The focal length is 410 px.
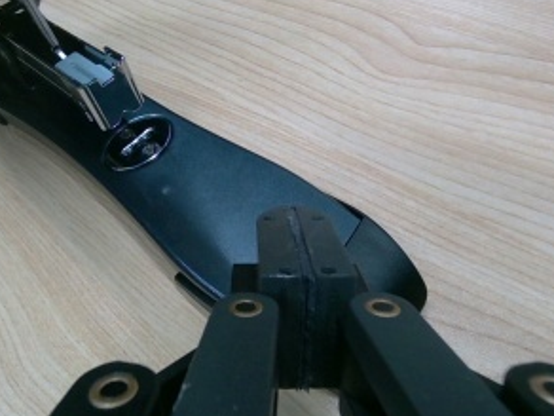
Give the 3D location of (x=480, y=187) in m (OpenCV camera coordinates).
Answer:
(0.068, -0.007, 0.141)

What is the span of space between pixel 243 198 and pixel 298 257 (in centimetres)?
5.7

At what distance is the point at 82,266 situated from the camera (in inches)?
5.50

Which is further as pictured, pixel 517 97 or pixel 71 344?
pixel 517 97

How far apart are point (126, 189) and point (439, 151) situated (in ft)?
0.37

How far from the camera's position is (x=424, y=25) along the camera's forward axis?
0.20m

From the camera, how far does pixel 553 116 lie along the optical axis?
15.5 cm

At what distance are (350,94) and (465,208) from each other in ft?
0.22

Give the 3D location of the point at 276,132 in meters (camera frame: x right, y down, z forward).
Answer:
(-0.001, -0.030, 0.167)

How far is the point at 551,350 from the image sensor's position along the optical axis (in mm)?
110

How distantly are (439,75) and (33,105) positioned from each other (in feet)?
0.55

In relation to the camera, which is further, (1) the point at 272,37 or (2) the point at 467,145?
(1) the point at 272,37

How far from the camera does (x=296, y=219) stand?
9.2 centimetres

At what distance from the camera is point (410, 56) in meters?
0.18

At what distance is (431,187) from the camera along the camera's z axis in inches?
5.64

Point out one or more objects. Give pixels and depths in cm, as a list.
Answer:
- metal staple channel (88,76): 12.5 cm
- round anvil (141,141): 14.9 cm

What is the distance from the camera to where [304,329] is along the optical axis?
0.07 meters

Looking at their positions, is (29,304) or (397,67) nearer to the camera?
(29,304)
